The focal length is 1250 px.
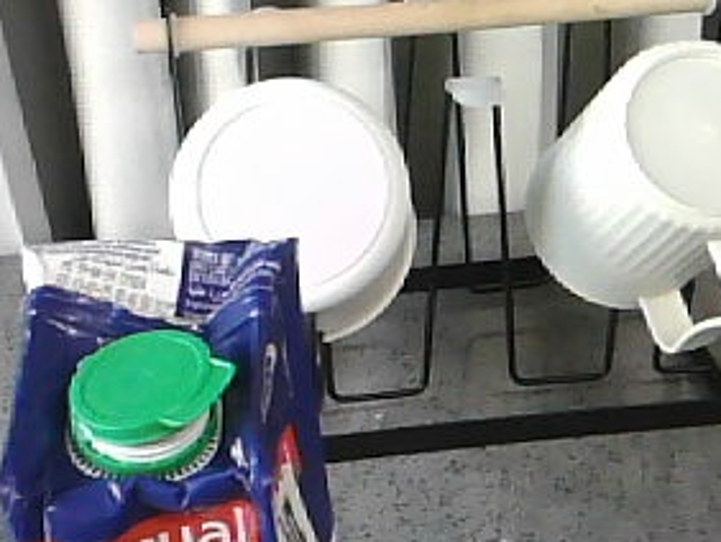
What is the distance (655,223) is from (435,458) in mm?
148

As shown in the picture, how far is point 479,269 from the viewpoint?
24.85 inches

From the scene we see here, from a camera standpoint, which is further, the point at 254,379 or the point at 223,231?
the point at 223,231

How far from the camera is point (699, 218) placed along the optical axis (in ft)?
1.438

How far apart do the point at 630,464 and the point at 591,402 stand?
0.125 feet

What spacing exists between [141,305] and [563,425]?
0.961 feet

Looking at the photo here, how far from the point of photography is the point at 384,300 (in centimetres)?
46.8

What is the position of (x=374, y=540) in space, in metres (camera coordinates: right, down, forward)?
(0.005, 0.105, 0.488)

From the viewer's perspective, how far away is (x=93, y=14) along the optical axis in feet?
1.974

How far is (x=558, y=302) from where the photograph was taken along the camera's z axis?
61.7 centimetres

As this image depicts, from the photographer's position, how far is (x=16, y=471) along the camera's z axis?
0.248 m

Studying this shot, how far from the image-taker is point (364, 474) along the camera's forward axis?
1.712 feet

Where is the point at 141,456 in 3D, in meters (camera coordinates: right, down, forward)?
(-0.043, 0.037, 0.250)

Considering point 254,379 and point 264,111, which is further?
point 264,111

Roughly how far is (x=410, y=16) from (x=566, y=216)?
0.099m

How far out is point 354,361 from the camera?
1.903 ft

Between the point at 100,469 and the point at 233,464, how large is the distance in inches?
1.05

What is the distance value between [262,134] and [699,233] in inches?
6.22

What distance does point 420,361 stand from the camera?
57.9 centimetres

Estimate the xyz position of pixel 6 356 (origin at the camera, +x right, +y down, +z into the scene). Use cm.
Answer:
(-17.1, 4.1, 60.7)
